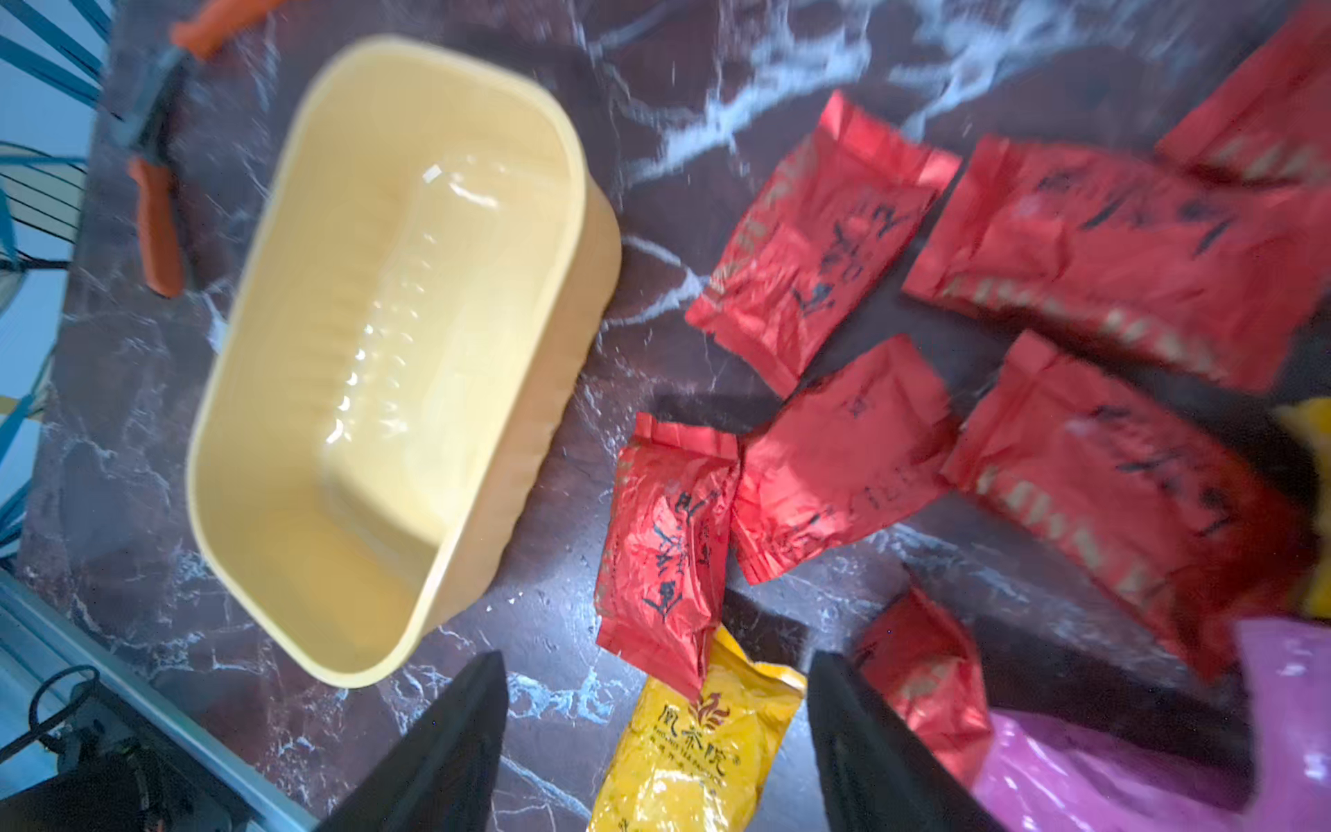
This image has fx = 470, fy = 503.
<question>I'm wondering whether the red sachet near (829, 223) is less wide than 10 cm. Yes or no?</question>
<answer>yes</answer>
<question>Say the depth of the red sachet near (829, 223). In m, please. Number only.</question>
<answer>0.173</answer>
